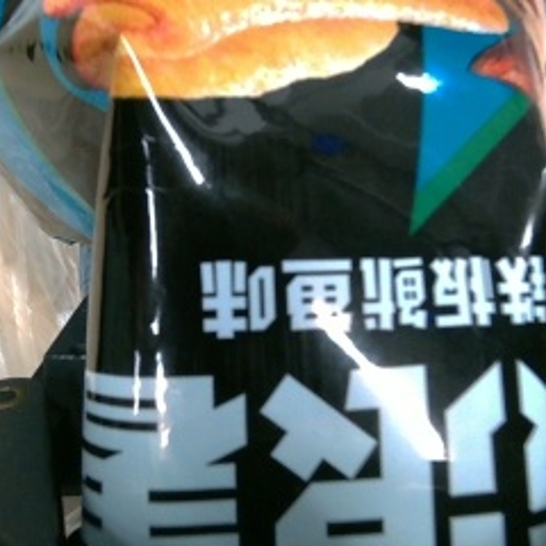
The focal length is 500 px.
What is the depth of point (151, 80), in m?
0.060
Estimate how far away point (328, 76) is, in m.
0.062
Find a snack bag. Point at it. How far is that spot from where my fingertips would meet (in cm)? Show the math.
Where the fingertips would meet: pixel (268, 301), depth ≈ 11.2 cm
Snack bag: pixel (319, 392), depth ≈ 6.0 cm
Forward = object depth - fingertip depth = 6.0 - 11.2 = -5.2 cm
Right of the fingertips ≈ 0.2 cm
Down from the fingertips ≈ 0.8 cm
Distance = √(forward² + right² + down²) = √((-5.2)² + 0.2² + 0.8²) = 5.3 cm
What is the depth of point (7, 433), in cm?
6.9
